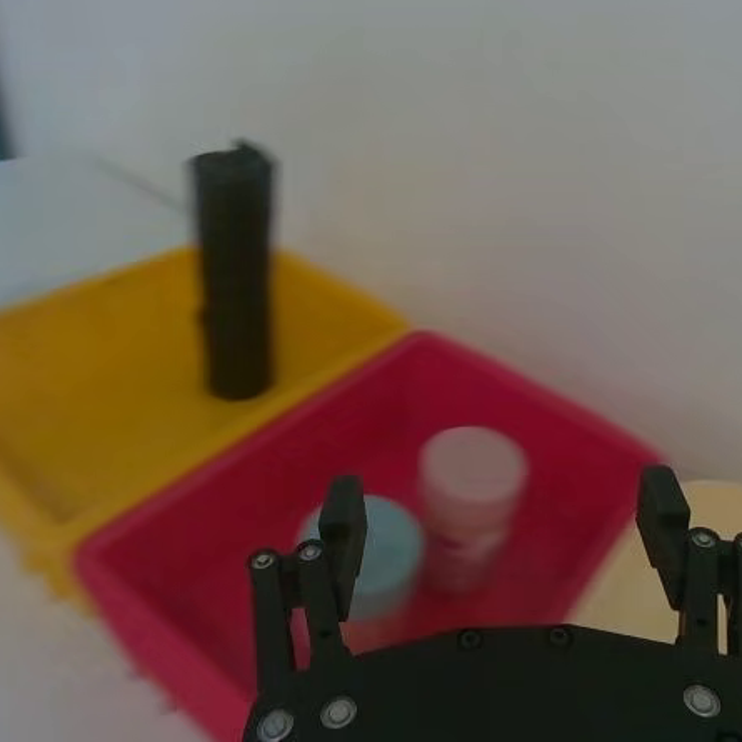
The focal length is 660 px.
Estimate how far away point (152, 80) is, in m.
0.57
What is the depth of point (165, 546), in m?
0.31
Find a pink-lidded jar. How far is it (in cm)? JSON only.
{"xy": [472, 467], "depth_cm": 32.9}
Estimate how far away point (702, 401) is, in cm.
41.0
